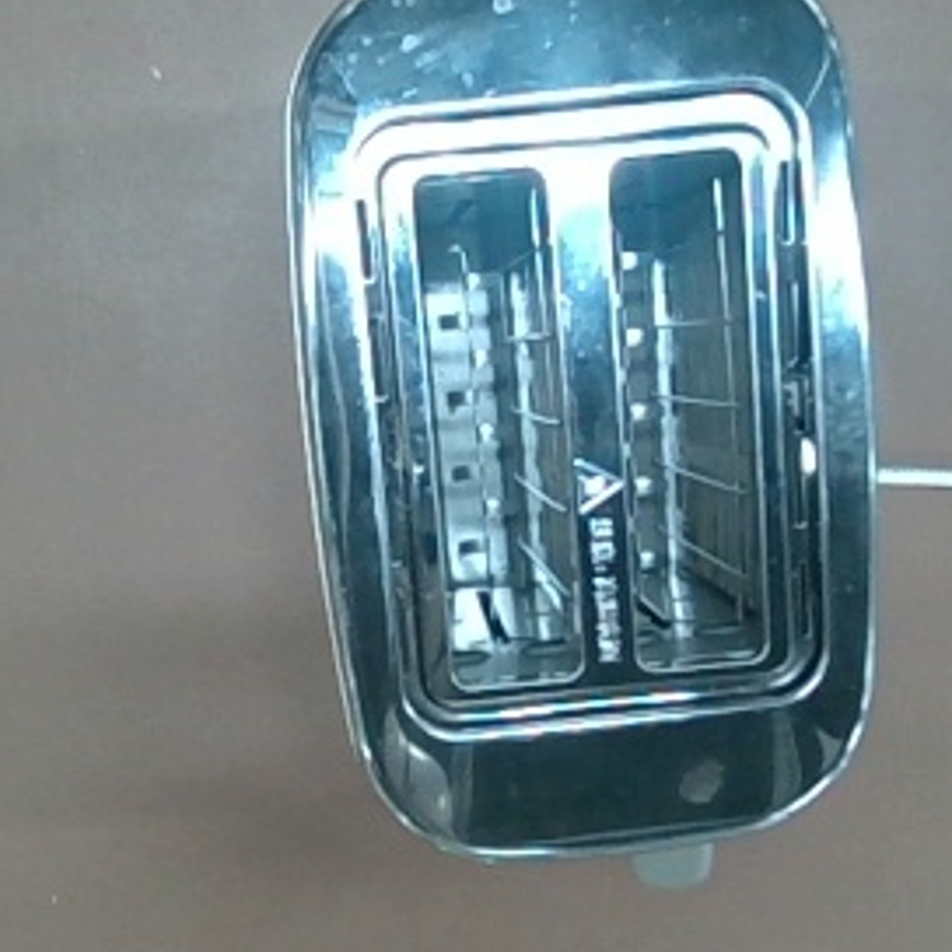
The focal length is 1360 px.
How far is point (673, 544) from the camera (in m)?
0.453
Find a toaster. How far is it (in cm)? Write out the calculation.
Pixel: (579, 400)
Opposite edges: (308, 440), (870, 389)
Size in the image = √((870 - 308)² + (440 - 389)²) = 564 px
Physical size ≈ 15.4 cm
Depth = focal length × physical size / size in the image = 1360 × 15.4 / 564 = 37.1 cm
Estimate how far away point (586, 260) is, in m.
0.362
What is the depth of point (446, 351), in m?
0.451
